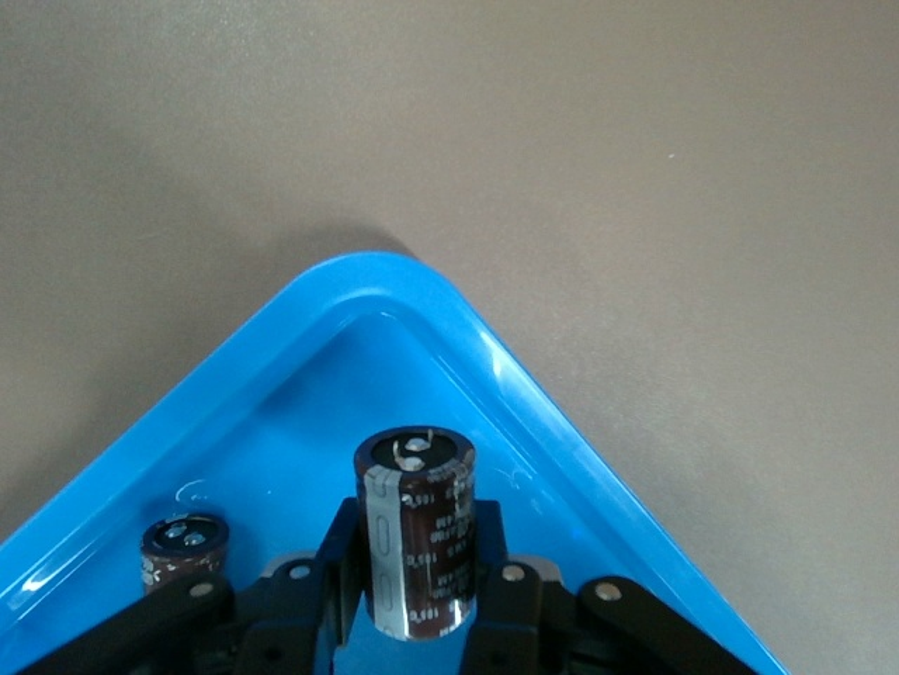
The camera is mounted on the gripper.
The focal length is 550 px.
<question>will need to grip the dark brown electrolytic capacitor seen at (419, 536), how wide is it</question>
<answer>Approximately 2.7 centimetres.</answer>
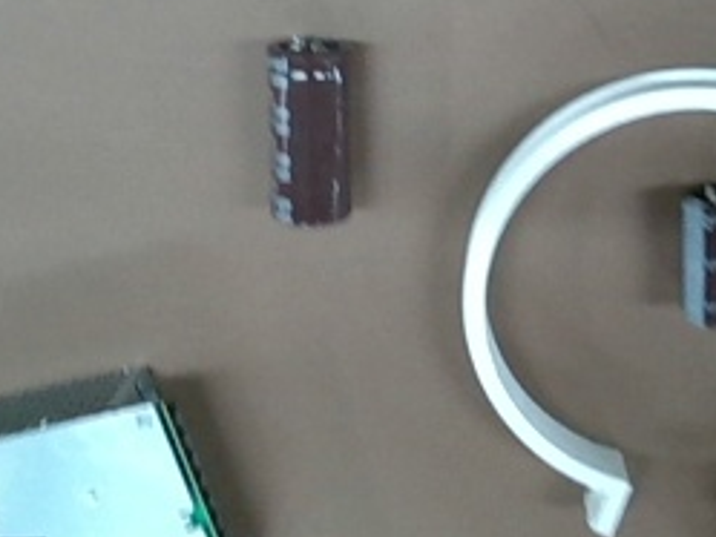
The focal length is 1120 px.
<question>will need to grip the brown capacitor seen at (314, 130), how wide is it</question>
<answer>Approximately 2.7 centimetres.</answer>
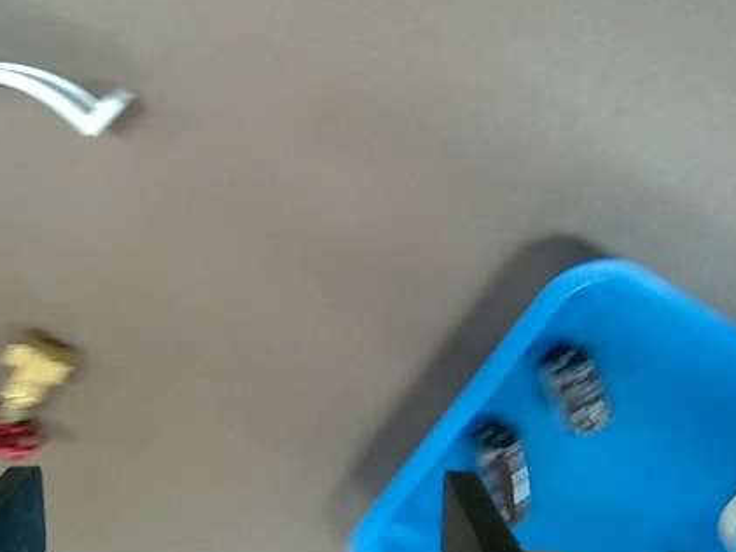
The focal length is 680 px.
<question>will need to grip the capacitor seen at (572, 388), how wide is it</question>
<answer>Approximately 3.1 centimetres.</answer>
